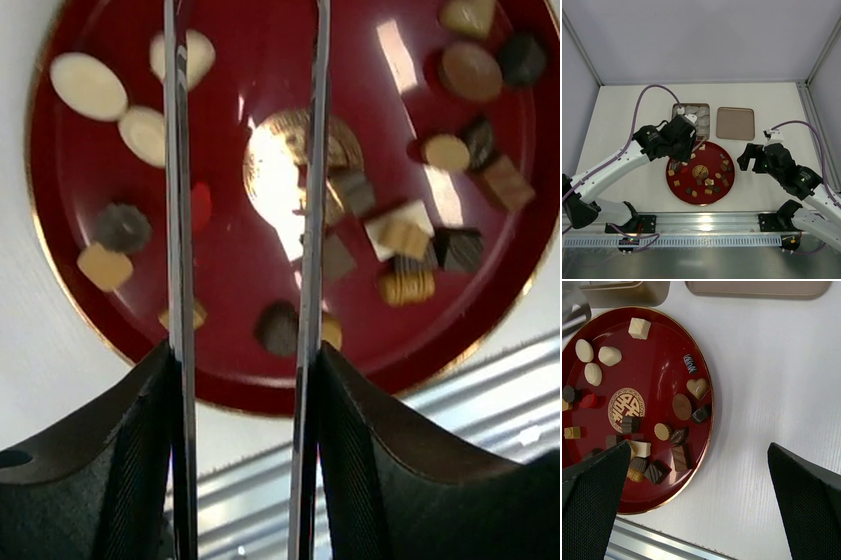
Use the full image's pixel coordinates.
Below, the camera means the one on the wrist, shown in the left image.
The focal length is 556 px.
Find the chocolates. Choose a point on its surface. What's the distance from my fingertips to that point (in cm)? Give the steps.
Where the fingertips would meet: at (244, 354), depth ≈ 14.9 cm
Chocolates: at (467, 72), depth ≈ 29.6 cm
Ahead = object depth - fingertip depth = 29.6 - 14.9 = 14.7 cm
Right of the fingertips ≈ 11.7 cm
Down from the fingertips ≈ -13.3 cm
Total distance = sqrt(ahead^2 + right^2 + down^2) = sqrt(14.7^2 + 11.7^2 + (-13.3)^2) = 23.0 cm
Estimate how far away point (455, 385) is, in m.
0.379
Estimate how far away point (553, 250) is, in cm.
35.4
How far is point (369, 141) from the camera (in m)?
0.320
